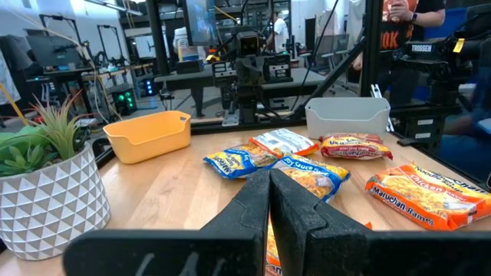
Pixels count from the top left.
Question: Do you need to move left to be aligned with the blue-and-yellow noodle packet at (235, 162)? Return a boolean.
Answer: true

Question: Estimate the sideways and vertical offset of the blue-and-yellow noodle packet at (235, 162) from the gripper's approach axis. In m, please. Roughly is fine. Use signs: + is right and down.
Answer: [-0.03, 0.15]

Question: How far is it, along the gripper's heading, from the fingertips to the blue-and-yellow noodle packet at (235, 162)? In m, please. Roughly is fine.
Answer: 0.34

